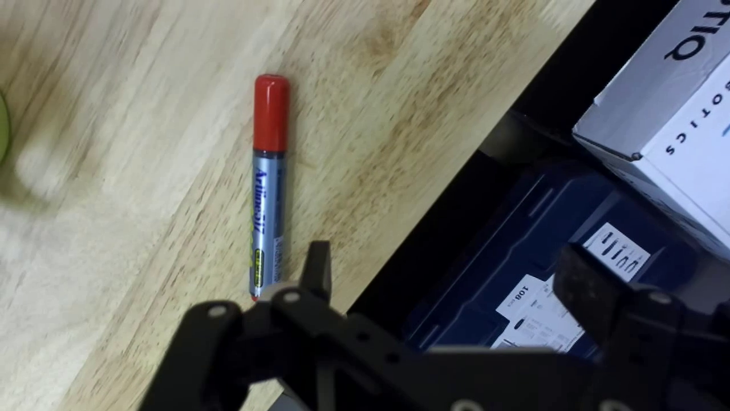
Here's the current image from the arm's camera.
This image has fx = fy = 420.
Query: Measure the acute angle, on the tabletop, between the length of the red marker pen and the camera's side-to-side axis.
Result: 83°.
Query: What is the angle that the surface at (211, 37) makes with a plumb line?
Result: 90°.
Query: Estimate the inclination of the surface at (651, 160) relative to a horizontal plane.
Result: 2°.
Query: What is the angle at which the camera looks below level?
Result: 66°.
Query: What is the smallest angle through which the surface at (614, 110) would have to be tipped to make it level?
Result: 89°.
